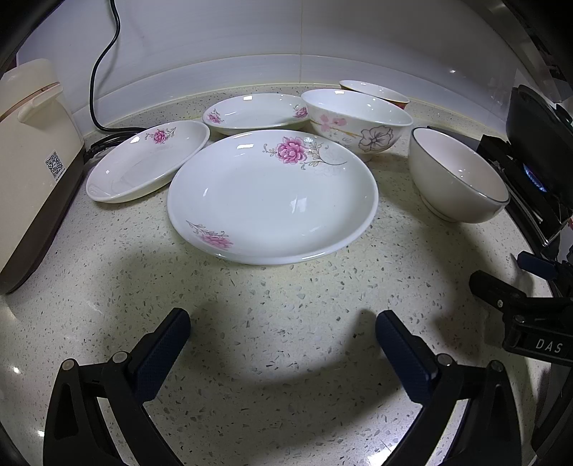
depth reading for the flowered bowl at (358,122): 5.9 in
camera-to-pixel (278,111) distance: 11.0 in
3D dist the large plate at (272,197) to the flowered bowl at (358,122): 3.7 in
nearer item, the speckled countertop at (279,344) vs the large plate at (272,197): The speckled countertop
